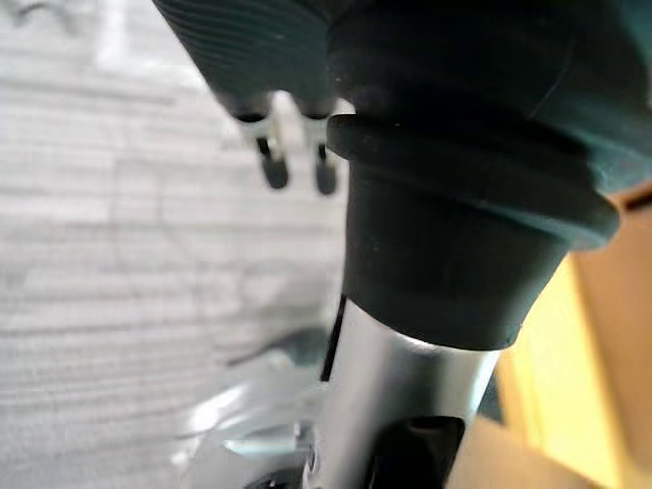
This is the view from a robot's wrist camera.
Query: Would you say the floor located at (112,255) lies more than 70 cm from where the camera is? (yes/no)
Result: No
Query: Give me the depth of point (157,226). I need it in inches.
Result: The depth is 21.1 in.
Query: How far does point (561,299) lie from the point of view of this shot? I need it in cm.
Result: Its depth is about 50.4 cm.
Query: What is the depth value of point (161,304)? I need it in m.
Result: Point (161,304) sits about 0.509 m away.
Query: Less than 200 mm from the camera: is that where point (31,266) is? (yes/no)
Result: No
